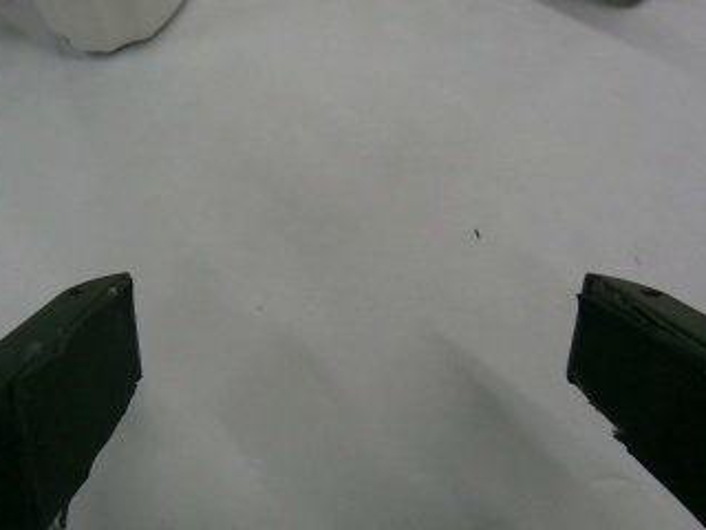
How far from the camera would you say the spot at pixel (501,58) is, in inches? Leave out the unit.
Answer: 7.2
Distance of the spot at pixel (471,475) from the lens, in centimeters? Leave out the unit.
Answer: 11.3
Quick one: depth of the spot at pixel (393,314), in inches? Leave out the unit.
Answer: 5.2
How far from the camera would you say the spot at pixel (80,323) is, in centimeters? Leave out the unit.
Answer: 6.8
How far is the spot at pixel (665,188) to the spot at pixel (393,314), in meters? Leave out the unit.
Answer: 0.098
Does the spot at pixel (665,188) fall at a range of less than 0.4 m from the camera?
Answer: yes
